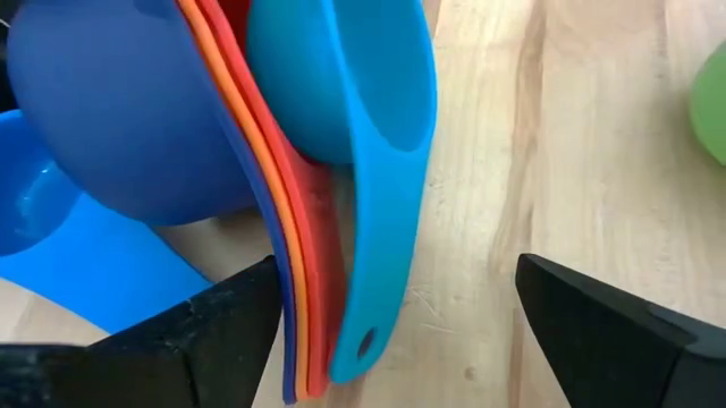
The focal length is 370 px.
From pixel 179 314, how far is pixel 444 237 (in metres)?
0.093

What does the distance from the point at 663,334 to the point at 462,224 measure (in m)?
0.078

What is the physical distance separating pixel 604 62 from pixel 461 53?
0.193 feet

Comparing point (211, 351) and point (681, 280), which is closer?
point (211, 351)

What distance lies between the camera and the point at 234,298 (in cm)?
7.5

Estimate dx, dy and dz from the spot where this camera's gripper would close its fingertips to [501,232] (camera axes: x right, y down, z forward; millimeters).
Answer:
(39, -9, 24)

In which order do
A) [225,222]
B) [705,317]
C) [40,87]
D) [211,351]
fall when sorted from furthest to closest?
[225,222] > [705,317] > [40,87] > [211,351]

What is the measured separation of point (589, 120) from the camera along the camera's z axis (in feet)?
0.470

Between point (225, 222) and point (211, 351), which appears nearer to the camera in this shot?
point (211, 351)

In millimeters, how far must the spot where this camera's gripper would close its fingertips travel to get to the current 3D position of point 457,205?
43

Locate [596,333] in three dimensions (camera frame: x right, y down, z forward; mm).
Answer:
(48, 26, 75)

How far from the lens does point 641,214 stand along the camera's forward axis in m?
0.128

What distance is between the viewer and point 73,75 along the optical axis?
8.5 centimetres

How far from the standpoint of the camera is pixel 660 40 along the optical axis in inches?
5.97

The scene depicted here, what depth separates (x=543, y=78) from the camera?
6.04 inches

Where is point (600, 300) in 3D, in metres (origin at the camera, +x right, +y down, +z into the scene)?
(0.048, 0.019, 0.074)

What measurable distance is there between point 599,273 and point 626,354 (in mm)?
63

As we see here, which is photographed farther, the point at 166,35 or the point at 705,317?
the point at 705,317

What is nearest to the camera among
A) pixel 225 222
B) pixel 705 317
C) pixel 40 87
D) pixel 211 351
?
pixel 211 351

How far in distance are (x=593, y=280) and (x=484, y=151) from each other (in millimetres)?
72

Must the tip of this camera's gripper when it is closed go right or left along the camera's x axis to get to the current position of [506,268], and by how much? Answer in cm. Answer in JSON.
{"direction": "right", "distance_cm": 3.9}

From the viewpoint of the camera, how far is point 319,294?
0.094 metres

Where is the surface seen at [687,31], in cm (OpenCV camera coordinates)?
(13.5, -7.3, 15.1)

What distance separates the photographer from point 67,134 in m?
0.091

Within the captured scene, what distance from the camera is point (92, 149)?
9.2 cm

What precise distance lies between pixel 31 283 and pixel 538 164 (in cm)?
18.6

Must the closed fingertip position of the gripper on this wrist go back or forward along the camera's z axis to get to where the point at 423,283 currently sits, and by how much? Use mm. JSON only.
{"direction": "forward", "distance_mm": 21}
